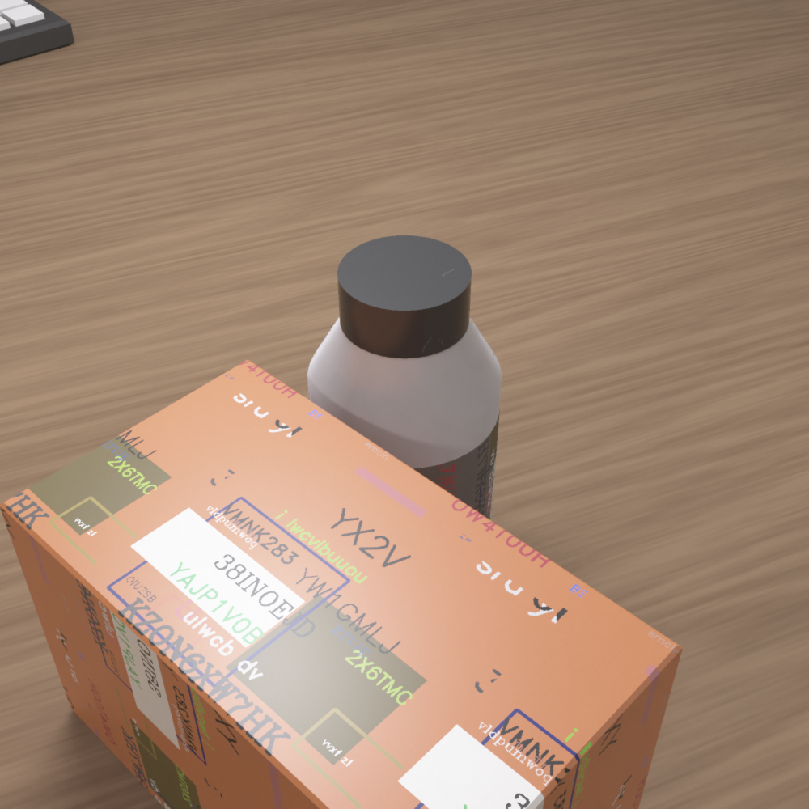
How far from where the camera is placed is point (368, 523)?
21.3cm

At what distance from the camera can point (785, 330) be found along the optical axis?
383 mm

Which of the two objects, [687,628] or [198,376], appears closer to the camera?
[687,628]

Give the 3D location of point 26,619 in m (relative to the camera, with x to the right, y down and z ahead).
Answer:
(-0.100, 0.057, 0.286)

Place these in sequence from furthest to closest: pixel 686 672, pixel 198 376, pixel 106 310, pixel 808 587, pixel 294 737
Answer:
pixel 106 310 > pixel 198 376 > pixel 808 587 > pixel 686 672 > pixel 294 737

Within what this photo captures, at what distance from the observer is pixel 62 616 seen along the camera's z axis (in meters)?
0.226

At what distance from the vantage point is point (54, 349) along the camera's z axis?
374 mm

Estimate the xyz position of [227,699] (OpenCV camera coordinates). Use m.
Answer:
(-0.030, 0.050, 0.183)

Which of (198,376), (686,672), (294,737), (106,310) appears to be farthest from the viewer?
(106,310)

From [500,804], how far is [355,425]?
0.324ft

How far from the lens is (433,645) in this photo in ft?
0.627

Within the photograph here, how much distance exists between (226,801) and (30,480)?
0.153m

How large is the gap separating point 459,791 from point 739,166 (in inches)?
14.64

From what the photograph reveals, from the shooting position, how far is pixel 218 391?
0.800 ft

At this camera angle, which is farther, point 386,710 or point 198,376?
point 198,376

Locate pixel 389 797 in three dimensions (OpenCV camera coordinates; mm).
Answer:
(-2, 62, 169)

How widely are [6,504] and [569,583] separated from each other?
0.113m

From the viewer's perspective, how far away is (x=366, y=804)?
0.168m

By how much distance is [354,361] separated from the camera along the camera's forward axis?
24.3 centimetres

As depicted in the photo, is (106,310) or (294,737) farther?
(106,310)

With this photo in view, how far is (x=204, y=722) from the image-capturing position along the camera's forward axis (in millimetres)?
190

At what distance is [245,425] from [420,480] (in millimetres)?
41

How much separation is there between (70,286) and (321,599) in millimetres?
245
